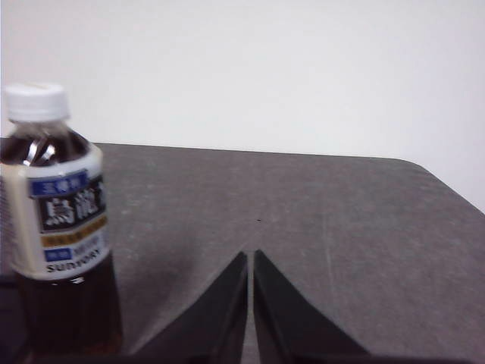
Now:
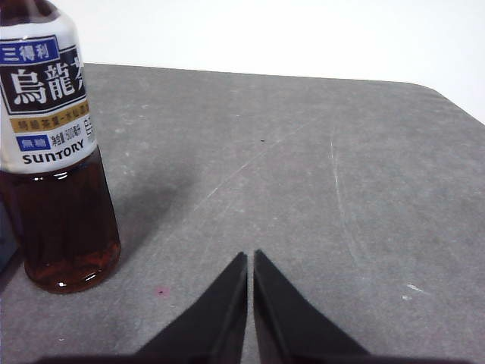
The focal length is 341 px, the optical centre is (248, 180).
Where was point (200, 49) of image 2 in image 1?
[203, 130]
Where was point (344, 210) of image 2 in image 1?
[336, 294]
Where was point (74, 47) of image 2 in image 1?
[100, 174]
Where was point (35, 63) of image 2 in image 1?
[68, 192]
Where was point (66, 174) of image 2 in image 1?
[82, 278]
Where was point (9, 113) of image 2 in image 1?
[41, 232]
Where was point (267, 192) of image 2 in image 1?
hidden
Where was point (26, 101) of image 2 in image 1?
[56, 222]
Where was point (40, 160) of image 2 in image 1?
[62, 268]
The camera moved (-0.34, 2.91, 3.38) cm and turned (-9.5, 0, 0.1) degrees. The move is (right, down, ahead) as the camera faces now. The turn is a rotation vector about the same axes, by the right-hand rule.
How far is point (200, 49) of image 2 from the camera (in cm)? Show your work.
In image 1: (203, 130)
Lens distortion: small
Corrected for the turn = (203, 130) rotated by (9.5, 0, -0.1) degrees = (201, 70)
Disparity in y = 70 - 49 = 21 px
Pixels from centre = 70 - 180 = -110 px
Depth = (focal length × move down - pixels from centre × move ahead) / disparity = (341 × 2.91 - (-110) × 3.38) / 21 = (992.31 - (-371.8)) / 21 = 1364.11 / 21 = 65.0 cm
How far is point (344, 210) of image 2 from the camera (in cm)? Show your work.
In image 1: (336, 294)
Lens distortion: small
Corrected for the turn = (336, 294) rotated by (9.5, 0, -0.1) degrees = (333, 234)
Disparity in y = 234 - 210 = 24 px
Pixels from centre = 234 - 180 = 54 px
Depth = (focal length × move down - pixels from centre × move ahead) / disparity = (341 × 2.91 - 54 × 3.38) / 24 = (992.31 - 182.52) / 24 = 809.79 / 24 = 33.7 cm
